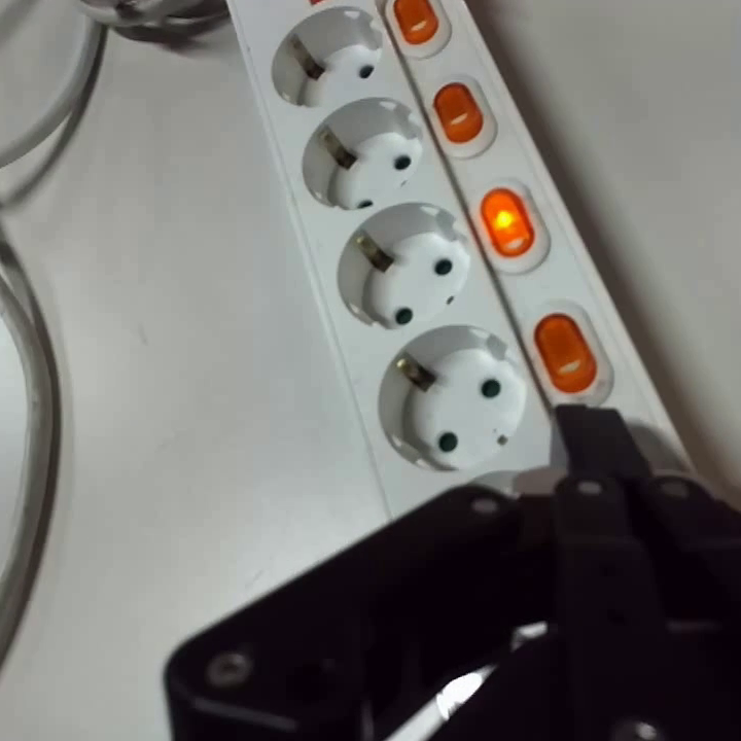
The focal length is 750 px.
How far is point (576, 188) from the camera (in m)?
0.244
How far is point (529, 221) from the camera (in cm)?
19.2
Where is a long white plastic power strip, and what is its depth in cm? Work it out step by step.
Pixel: (485, 307)
Edges: (310, 277), (562, 200)
Apparent size = sqrt((562 - 310)^2 + (277 - 200)^2) = 264 px
Real size ≈ 6.9 cm
Distance = focal length * real size / apparent size = 750 * 6.9 / 264 = 19.6 cm
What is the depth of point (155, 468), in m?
0.259
